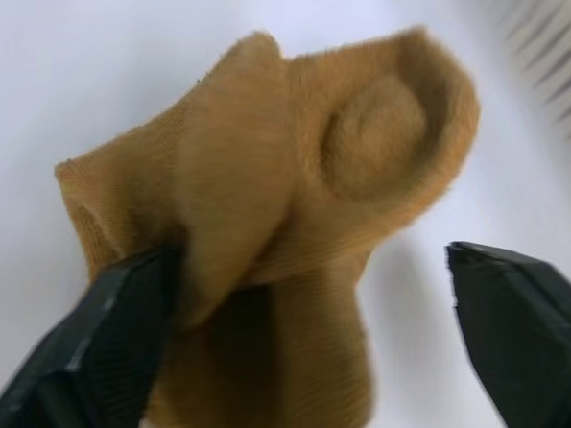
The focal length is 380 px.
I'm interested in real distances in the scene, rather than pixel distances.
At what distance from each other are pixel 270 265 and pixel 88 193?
0.05 metres

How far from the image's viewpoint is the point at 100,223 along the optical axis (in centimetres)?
9.4

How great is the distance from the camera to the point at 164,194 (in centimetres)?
9.1

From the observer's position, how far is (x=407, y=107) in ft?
0.31

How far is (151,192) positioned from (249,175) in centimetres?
2.7

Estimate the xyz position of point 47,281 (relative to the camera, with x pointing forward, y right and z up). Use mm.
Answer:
(107, -69, -20)

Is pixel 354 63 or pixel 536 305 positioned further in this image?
pixel 354 63

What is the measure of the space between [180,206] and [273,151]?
25mm

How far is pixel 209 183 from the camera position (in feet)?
0.28

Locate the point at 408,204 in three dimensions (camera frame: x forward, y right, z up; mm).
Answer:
(89, 29, 2)

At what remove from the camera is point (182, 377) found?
8.6 cm

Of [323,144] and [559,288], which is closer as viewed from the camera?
[559,288]

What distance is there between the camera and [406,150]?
9.2 cm

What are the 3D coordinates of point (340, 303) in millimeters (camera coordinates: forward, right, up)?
(89, 13, -21)

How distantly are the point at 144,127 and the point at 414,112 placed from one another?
2.72 inches

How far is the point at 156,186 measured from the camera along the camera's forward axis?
0.09m

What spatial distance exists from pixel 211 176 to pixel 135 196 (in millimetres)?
24

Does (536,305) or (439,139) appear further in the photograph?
(439,139)

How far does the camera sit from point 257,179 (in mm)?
85

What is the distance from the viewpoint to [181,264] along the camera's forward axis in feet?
0.29

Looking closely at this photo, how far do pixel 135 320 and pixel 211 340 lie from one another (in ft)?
0.08
